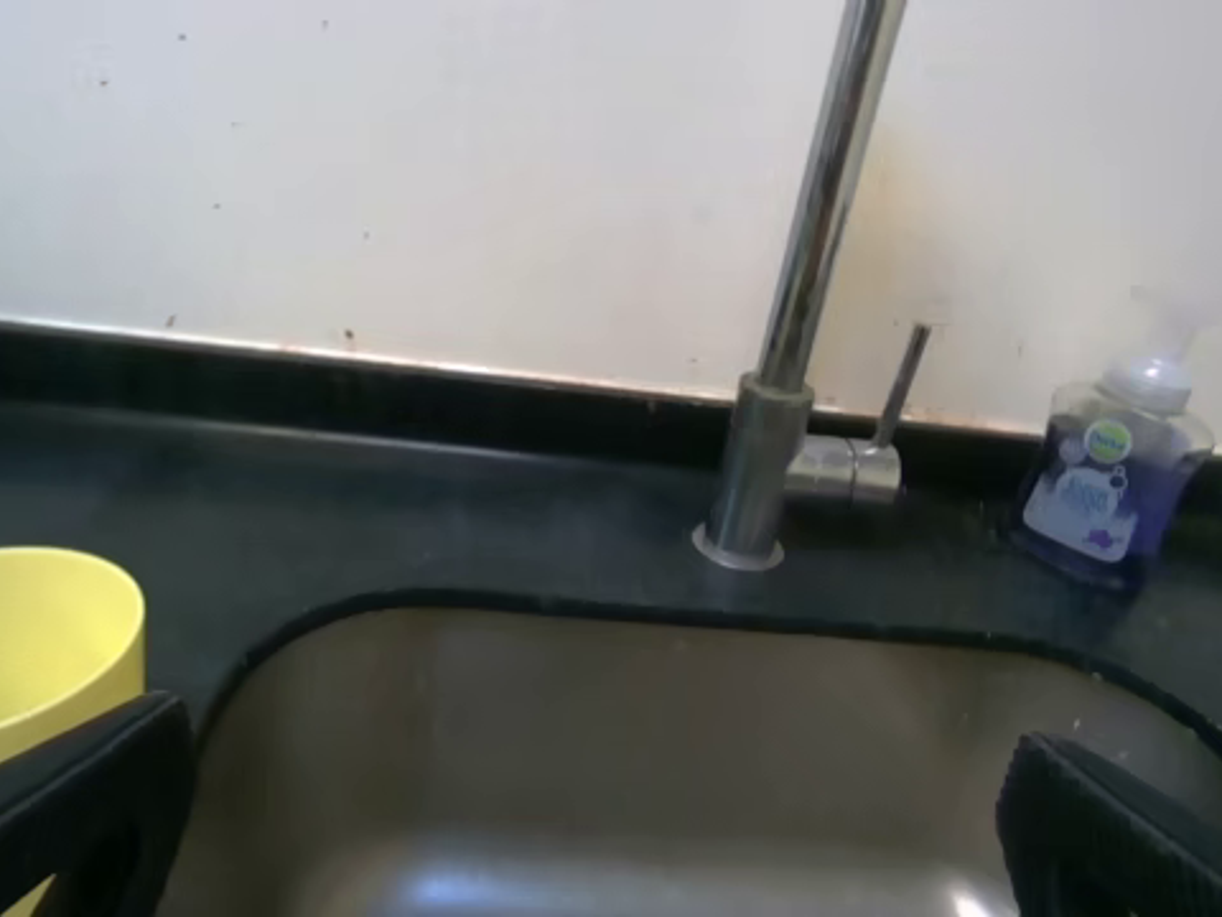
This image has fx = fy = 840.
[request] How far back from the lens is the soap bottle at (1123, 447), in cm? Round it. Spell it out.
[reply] forty-two centimetres
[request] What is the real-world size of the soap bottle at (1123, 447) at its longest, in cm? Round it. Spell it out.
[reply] thirteen centimetres
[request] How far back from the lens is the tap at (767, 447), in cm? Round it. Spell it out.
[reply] thirty-nine centimetres
